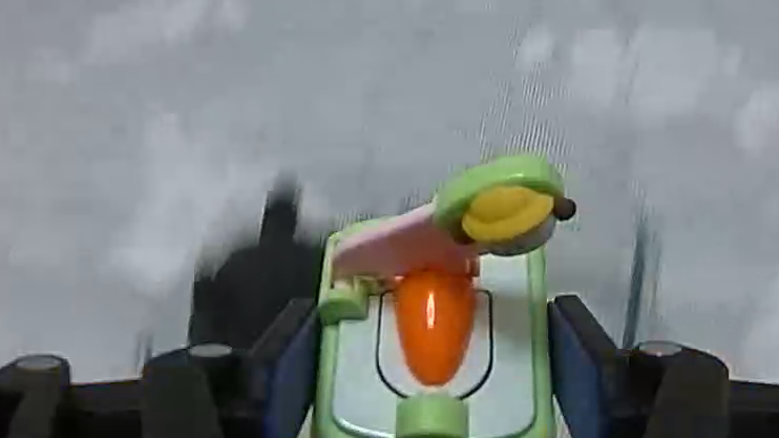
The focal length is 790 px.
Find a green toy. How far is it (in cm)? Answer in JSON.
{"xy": [436, 370], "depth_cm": 12.4}
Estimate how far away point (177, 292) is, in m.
0.381
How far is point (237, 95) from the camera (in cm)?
52.3
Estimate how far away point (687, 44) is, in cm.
49.7
